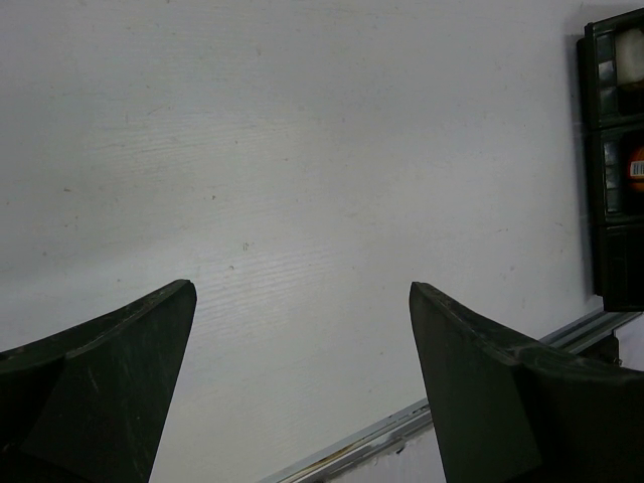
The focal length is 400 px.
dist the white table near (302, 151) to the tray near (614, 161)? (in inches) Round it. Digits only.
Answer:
16
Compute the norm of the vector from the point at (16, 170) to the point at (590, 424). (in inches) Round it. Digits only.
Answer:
12
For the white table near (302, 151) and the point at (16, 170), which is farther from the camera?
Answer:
white table near (302, 151)
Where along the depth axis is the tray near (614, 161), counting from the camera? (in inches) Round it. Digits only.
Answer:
19
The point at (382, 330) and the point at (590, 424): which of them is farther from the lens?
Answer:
point at (382, 330)
